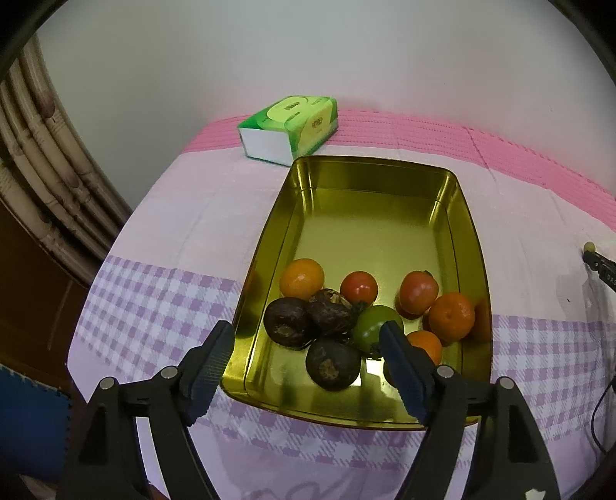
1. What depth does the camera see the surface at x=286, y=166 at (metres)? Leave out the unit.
0.326
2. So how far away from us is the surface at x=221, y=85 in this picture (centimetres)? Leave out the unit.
40.8
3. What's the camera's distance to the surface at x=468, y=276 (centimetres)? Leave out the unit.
17.6
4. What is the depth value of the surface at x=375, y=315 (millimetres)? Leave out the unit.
165
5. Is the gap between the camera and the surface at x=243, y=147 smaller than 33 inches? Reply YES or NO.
YES
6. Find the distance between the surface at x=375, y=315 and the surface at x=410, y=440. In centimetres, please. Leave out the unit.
11.1
